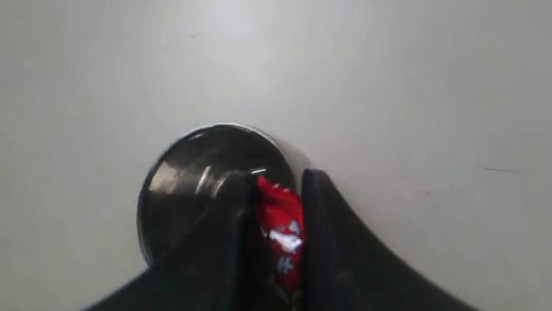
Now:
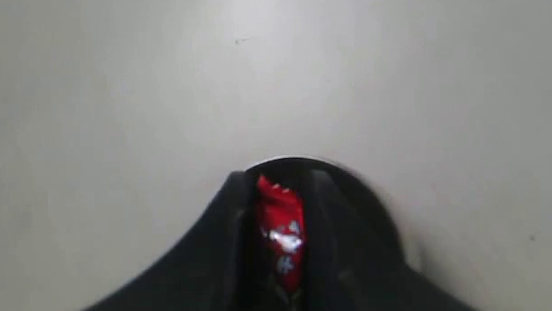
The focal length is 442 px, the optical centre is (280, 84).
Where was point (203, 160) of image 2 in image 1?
[162, 138]
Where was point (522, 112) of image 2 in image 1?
[420, 93]
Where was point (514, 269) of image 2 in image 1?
[407, 218]
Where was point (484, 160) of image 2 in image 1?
[389, 133]
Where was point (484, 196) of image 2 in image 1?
[386, 162]
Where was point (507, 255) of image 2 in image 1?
[402, 207]
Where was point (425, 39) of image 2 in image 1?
[347, 34]
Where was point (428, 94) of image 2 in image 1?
[347, 80]
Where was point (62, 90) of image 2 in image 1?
[38, 81]
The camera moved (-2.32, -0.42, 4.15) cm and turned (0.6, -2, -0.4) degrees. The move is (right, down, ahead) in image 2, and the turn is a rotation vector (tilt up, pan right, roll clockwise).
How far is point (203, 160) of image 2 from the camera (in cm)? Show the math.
Match in image 1: (162, 138)
Lens distortion: small
With the camera's turn undone = (162, 138) rotated by (-0.6, 2, 0.4) degrees = (178, 141)
Shift in x = 178 - 203 = -25 px
Pixels from centre = 178 - 280 = -102 px
Depth = (focal length · move right - pixels from centre · move ahead) / shift = (442 · (-2.32) - (-102) · 4.15) / (-25) = (-1025.44 - (-423.3)) / (-25) = -602.14 / (-25) = 24.1 cm
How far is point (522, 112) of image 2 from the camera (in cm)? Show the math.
Match in image 1: (420, 93)
Lens distortion: small
With the camera's turn undone = (420, 93) rotated by (-0.6, 2, 0.4) degrees = (437, 99)
Shift in x = 437 - 522 = -85 px
Pixels from centre = 437 - 280 = 157 px
Depth = (focal length · move right - pixels from centre · move ahead) / shift = (442 · (-2.32) - 157 · 4.15) / (-85) = (-1025.44 - 651.55) / (-85) = -1676.99 / (-85) = 19.7 cm
